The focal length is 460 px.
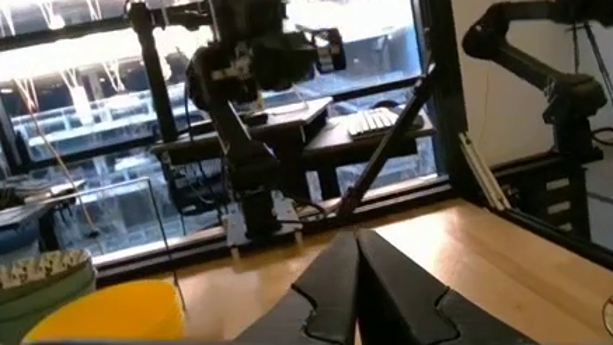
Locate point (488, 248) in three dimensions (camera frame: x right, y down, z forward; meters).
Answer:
(0.247, 0.104, 0.611)

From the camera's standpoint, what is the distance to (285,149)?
1236mm

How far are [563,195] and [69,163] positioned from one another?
304.4 centimetres

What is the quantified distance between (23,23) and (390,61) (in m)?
2.505

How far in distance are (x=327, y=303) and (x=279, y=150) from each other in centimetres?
117.7

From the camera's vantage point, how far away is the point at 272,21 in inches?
22.38

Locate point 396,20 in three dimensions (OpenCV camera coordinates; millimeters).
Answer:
(667, -1133, 3356)

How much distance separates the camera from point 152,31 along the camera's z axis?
1.315 metres

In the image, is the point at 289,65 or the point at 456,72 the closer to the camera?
the point at 289,65

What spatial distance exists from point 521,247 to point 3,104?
3316 mm

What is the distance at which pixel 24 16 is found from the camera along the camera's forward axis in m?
2.903

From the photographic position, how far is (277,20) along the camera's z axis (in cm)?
57.1

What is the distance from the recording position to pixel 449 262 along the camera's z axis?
59.3cm

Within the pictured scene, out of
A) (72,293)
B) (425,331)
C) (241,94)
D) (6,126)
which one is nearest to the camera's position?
(425,331)

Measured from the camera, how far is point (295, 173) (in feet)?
4.098

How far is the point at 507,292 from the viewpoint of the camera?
50.1 cm

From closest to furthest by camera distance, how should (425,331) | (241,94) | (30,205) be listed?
1. (425,331)
2. (241,94)
3. (30,205)

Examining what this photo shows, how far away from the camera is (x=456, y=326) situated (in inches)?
2.38

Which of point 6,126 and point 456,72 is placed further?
point 6,126

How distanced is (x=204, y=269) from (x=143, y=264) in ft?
0.358

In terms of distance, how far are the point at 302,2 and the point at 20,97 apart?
200.2 cm

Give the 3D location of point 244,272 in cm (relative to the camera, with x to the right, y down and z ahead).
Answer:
(-9.5, 15.3, 69.6)

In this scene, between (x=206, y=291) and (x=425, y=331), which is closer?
(x=425, y=331)
